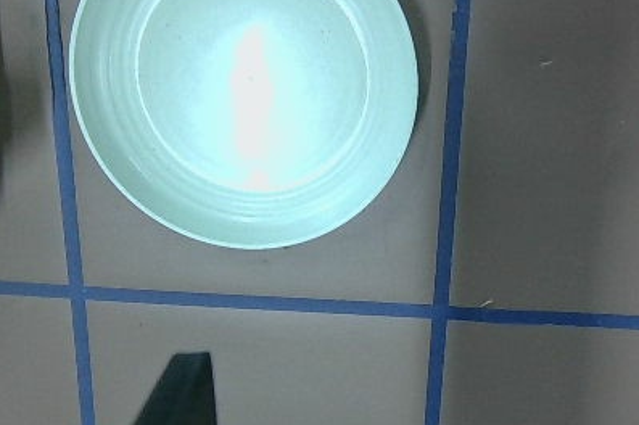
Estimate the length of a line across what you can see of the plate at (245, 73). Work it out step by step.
True size: about 19.5 cm
Edge pixels: (70, 74), (416, 74)
Size in pixels = 416 - 70 = 346 px
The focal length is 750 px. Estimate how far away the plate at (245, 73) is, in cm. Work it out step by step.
Distance from the camera = focal length * true size / size in pixels = 750 * 19.5 / 346 = 42.3 cm
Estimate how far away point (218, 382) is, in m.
0.508
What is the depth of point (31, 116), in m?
0.458
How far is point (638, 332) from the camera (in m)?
0.483
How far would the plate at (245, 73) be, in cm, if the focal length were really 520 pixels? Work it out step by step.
Distance from the camera = focal length * true size / size in pixels = 520 * 19.5 / 346 = 29.3 cm
